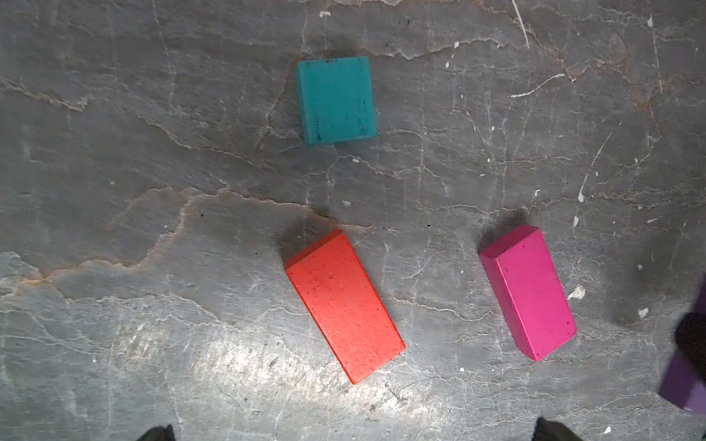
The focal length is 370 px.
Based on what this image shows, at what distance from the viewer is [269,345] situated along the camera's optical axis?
0.172 m

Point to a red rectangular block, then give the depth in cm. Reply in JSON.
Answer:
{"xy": [342, 306], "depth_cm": 16.3}

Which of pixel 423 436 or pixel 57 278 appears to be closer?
pixel 57 278

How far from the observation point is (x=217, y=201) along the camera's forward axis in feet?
0.529

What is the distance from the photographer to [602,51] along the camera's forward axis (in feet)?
0.650

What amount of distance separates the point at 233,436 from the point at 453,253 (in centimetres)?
13.5

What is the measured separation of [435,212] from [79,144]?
0.503ft

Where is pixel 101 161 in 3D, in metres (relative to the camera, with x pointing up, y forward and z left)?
(0.022, 0.150, 0.100)

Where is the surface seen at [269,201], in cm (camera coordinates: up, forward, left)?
(0.8, 16.6, 3.7)

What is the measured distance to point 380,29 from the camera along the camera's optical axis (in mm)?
171

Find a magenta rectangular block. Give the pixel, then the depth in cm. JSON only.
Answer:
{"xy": [528, 295], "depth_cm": 18.5}

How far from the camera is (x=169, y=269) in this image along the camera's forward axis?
0.521ft

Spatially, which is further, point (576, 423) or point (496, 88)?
point (576, 423)

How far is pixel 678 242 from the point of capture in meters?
0.223

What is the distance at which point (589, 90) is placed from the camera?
0.199 m

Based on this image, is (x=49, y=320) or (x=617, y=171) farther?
(x=617, y=171)

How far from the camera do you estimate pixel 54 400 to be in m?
0.153

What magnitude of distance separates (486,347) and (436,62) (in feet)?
0.457

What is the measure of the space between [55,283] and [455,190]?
0.583 ft
